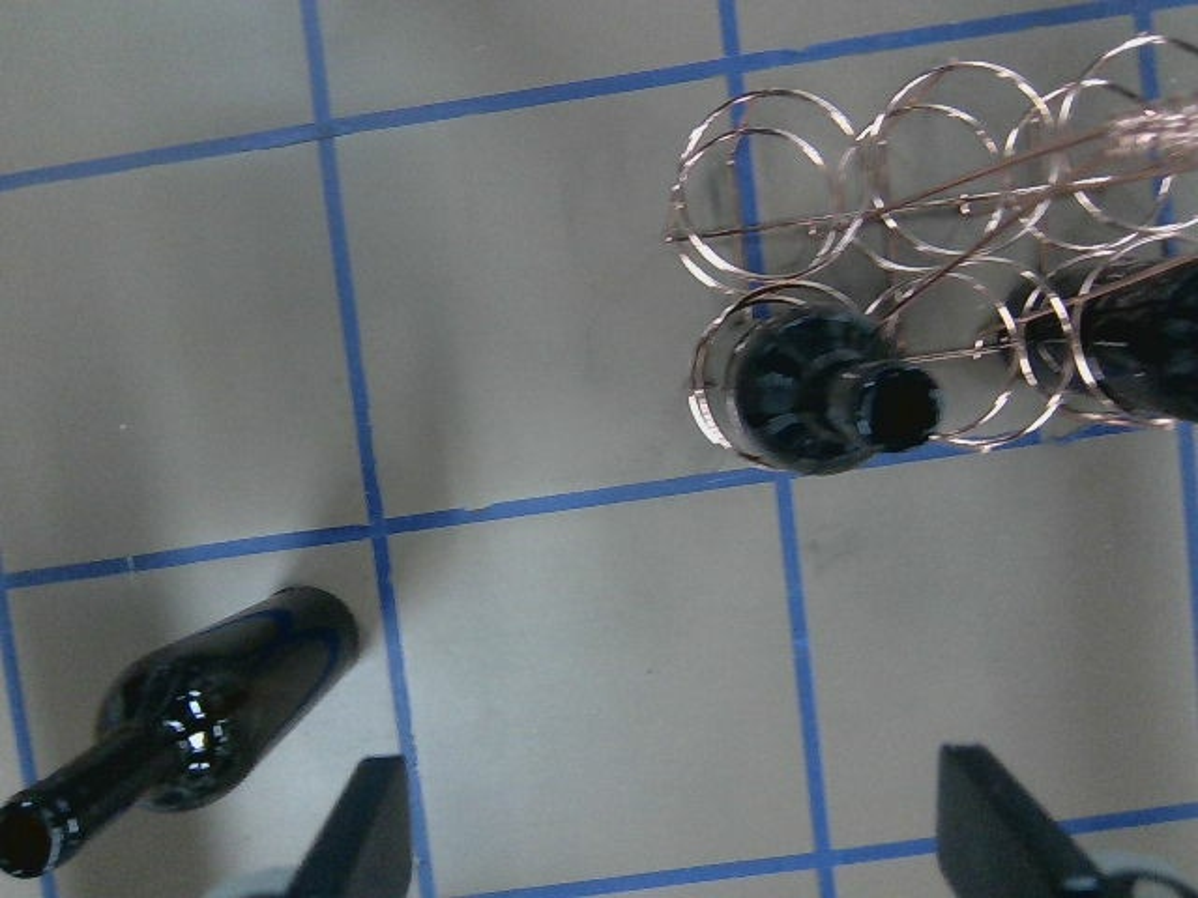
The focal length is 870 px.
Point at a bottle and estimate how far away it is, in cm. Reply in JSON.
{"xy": [193, 711], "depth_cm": 35.9}
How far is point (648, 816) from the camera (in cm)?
52.7
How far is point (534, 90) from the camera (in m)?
0.505
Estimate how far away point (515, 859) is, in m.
0.531
